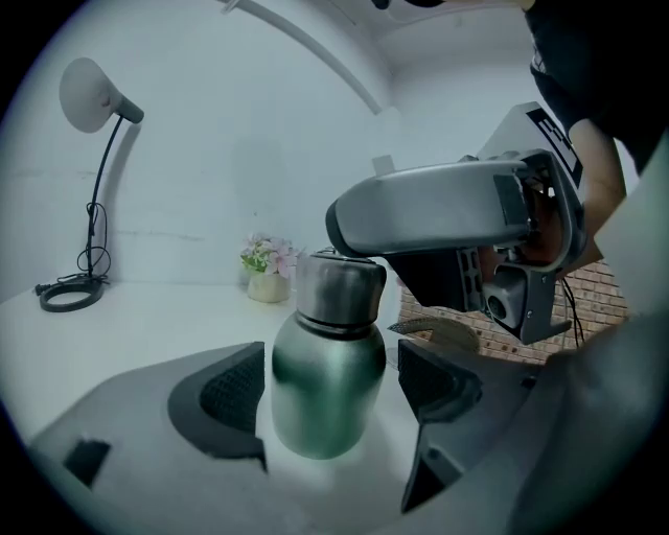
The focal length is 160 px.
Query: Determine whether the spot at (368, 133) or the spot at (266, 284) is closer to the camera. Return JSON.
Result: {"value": "spot at (266, 284)"}
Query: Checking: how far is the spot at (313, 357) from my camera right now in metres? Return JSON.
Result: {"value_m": 0.064}
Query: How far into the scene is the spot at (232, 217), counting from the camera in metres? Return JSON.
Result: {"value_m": 0.455}
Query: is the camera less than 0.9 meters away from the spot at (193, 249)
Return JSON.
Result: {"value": true}
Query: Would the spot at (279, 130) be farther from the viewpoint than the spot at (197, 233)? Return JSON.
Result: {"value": true}
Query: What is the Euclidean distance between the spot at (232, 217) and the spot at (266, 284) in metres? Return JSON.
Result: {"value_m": 0.272}
